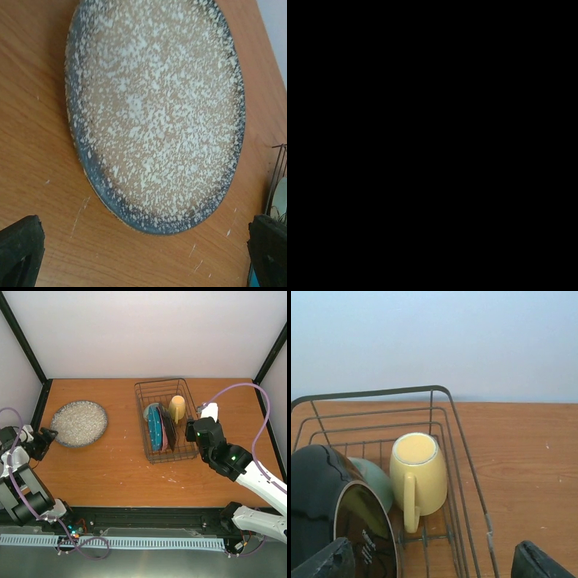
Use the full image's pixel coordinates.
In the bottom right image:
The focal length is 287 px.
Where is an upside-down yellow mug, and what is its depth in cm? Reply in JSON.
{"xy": [418, 470], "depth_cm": 34.8}
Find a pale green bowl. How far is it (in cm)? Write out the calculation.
Position in the image: (376, 481)
Edge pixels: (361, 458), (393, 501)
Span in pixels = √((393 - 361)² + (501 - 458)²) = 54 px
True span ≈ 8.0 cm
Distance = focal length × true span / span in pixels = 287 × 8.0 / 54 = 42.5 cm
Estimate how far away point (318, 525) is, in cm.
21.6
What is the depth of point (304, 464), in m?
0.25
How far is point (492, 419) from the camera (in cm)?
57.7
